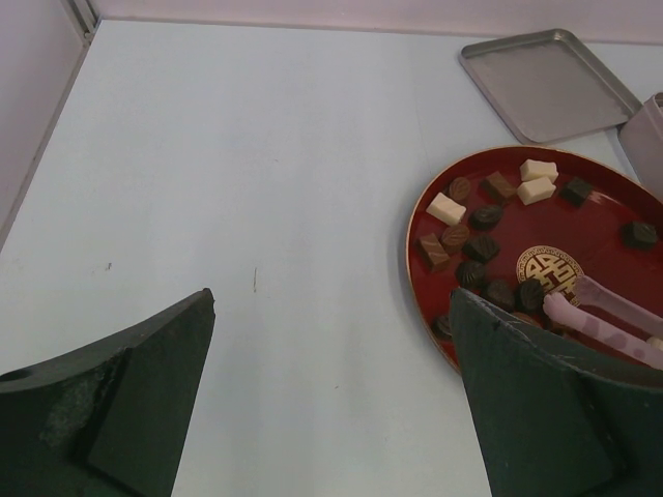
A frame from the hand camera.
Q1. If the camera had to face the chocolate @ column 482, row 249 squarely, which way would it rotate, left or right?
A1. Right.

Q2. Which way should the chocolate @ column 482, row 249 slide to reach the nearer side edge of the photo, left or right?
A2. Right.

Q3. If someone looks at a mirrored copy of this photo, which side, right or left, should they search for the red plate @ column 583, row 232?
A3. Left.

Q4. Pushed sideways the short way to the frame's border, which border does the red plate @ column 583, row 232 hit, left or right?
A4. Right.

